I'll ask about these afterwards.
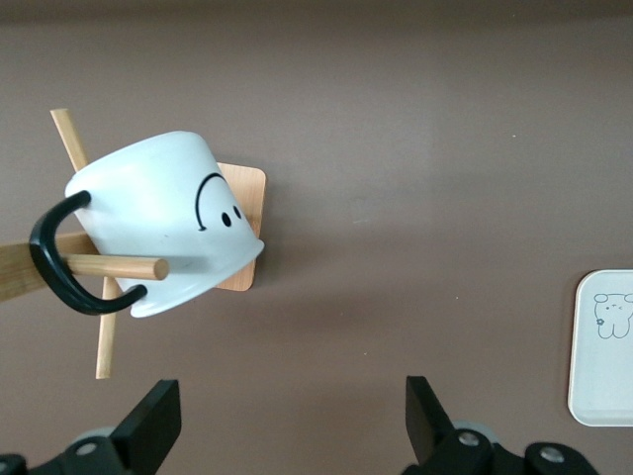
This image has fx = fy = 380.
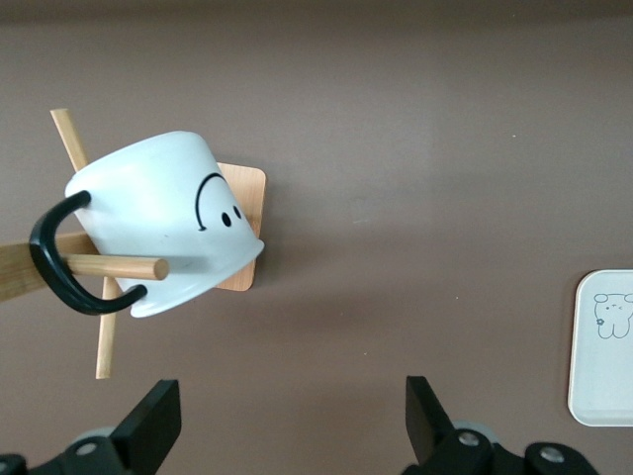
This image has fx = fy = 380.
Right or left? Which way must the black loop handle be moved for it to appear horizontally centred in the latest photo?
right
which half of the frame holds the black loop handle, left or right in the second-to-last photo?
left
